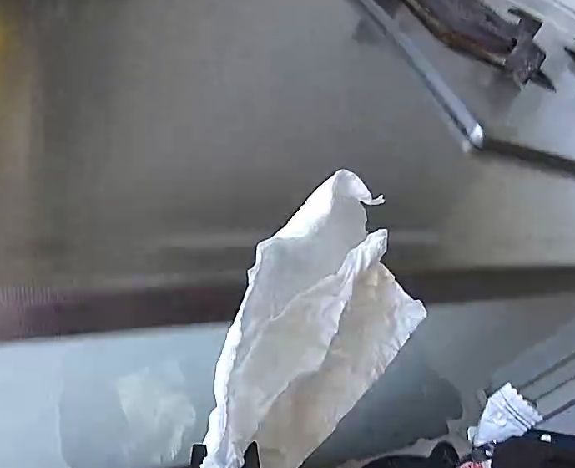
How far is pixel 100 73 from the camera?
25.1 centimetres

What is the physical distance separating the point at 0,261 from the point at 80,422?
0.235 metres

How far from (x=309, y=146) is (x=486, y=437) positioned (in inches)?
6.53

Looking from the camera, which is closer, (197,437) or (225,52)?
(225,52)

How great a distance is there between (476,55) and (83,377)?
1.449 ft

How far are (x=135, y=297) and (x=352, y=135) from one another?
164mm

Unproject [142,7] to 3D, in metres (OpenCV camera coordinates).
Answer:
(-0.091, -0.155, 0.312)

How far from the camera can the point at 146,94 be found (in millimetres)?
251

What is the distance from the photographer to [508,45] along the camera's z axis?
1.634 feet

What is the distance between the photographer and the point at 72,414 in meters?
0.334

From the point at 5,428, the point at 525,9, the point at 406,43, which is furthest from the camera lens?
the point at 525,9

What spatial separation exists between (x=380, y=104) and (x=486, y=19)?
29.6cm

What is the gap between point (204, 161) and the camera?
0.231 meters

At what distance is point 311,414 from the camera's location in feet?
0.436

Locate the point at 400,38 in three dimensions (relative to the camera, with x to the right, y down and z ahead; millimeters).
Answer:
(98, -170, 413)

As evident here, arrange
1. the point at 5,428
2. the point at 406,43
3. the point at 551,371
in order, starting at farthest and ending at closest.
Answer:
the point at 551,371 → the point at 406,43 → the point at 5,428

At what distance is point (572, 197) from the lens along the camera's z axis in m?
0.376

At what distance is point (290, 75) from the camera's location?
31.0cm

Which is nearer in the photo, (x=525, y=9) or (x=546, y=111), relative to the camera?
(x=546, y=111)

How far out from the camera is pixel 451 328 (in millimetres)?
422

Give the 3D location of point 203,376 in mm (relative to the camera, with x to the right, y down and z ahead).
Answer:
(-58, 98, 343)

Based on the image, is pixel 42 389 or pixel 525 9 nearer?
pixel 42 389

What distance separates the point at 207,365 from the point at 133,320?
0.148 metres
